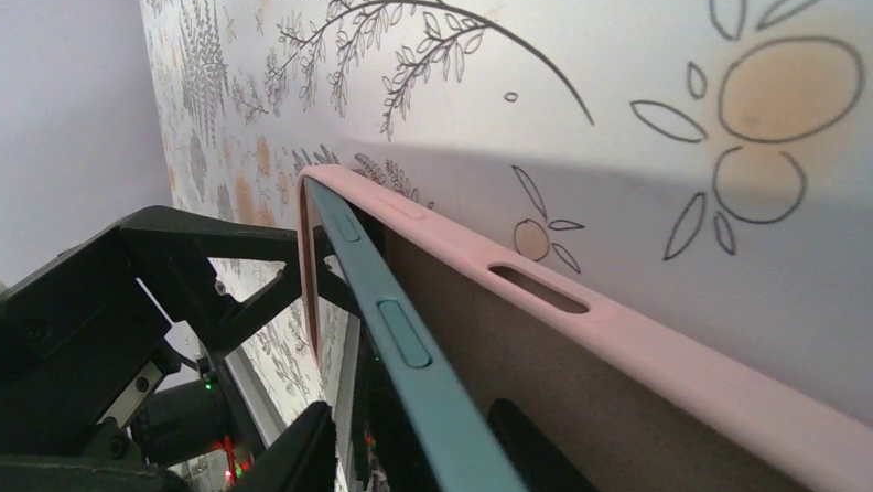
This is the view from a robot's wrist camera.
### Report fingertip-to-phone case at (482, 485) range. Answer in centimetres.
4.6 centimetres

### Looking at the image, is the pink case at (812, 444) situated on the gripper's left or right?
Right

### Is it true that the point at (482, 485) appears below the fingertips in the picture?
Yes

